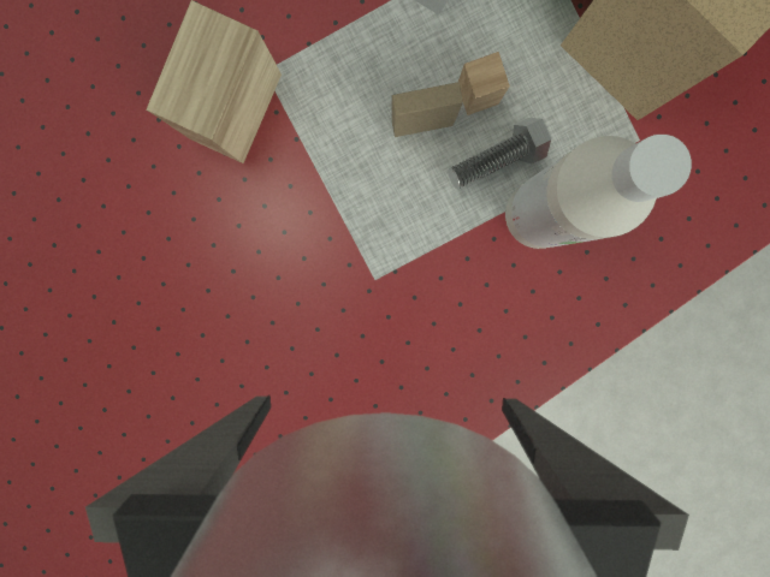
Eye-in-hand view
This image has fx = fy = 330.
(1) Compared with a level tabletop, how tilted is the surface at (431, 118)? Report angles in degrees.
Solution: 90
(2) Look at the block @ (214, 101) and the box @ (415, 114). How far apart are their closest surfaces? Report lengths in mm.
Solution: 105
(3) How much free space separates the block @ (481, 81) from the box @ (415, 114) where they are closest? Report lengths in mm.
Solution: 12
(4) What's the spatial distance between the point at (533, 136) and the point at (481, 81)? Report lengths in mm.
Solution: 60
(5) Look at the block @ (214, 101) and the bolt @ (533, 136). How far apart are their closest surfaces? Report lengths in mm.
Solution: 168
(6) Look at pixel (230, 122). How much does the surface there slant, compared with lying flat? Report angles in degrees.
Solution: 90
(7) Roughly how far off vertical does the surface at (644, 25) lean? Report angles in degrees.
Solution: 0
